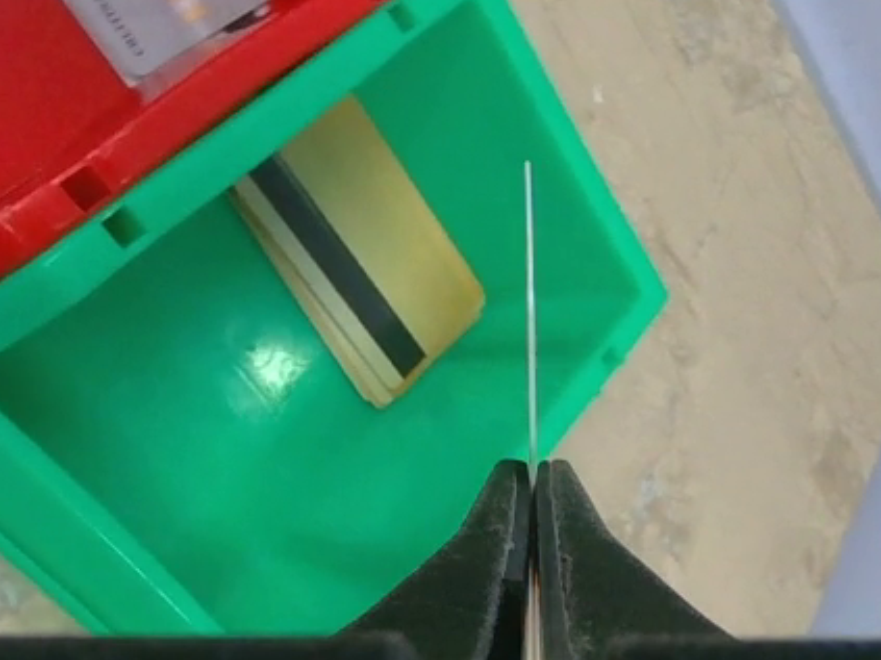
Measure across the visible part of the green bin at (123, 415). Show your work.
Actual size ≈ 18.3 cm
Opposite edges: (11, 560), (589, 158)
Size in pixels = √((589 - 11)² + (560 - 158)²) = 704 px
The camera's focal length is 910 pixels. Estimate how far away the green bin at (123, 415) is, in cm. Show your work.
Distance from the camera = focal length × actual size / size in pixels = 910 × 18.3 / 704 = 23.7 cm
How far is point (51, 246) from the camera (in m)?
0.172
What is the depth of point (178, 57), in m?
0.252
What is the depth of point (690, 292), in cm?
42.3
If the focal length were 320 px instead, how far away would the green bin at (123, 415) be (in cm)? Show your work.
Distance from the camera = focal length × actual size / size in pixels = 320 × 18.3 / 704 = 8.3 cm
